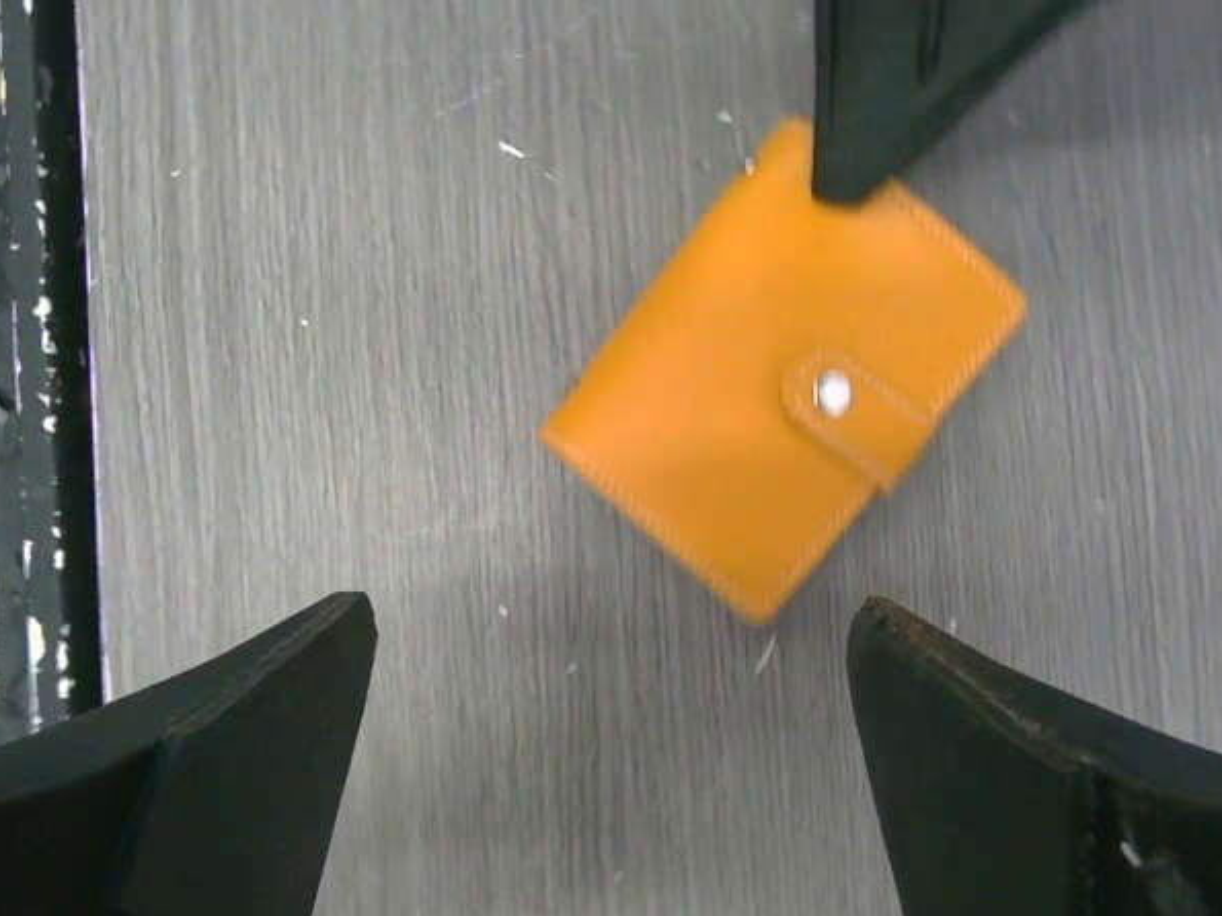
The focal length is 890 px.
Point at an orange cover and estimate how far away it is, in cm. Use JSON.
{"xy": [820, 319], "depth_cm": 21.6}
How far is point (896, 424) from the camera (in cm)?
21.6
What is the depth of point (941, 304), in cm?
21.6
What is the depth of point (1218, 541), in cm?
23.7
